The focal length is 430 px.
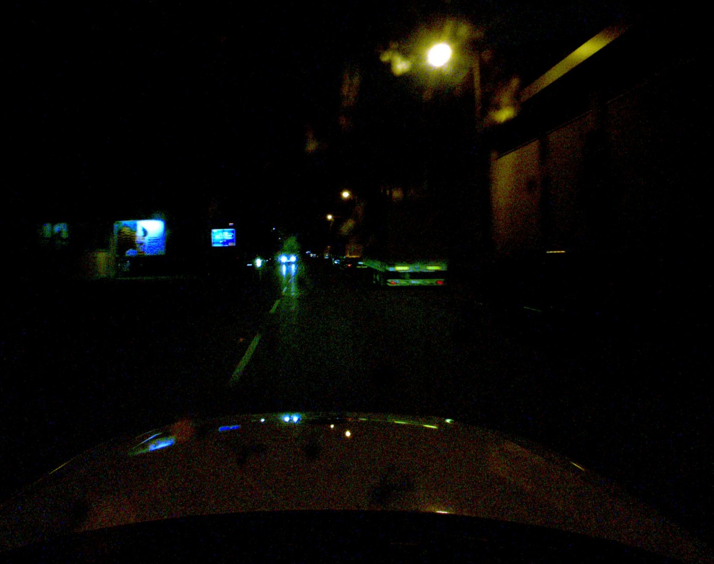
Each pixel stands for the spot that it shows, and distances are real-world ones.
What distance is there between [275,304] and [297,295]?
9.44 feet

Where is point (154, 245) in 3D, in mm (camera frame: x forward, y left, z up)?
(29892, 14827, 2617)

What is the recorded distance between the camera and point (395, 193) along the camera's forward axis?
45231 mm

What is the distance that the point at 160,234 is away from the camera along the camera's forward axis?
2992 cm

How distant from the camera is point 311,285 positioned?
2003cm

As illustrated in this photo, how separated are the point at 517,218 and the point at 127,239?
25.9 metres

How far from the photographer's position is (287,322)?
9.21 meters

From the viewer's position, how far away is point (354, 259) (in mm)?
36064

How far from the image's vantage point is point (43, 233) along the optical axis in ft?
73.6

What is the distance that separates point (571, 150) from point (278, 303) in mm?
11903

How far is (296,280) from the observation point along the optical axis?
24.3 m

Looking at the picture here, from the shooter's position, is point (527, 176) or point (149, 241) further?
point (149, 241)

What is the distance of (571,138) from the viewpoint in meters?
16.1

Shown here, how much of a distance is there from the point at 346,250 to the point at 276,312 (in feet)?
72.5

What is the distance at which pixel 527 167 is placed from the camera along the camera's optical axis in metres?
19.2

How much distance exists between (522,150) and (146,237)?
25126mm

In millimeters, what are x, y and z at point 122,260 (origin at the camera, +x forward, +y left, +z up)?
(32639, 18923, 1633)

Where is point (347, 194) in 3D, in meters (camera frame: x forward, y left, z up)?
(59.90, 1.32, 12.18)

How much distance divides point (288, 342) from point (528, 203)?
15518mm
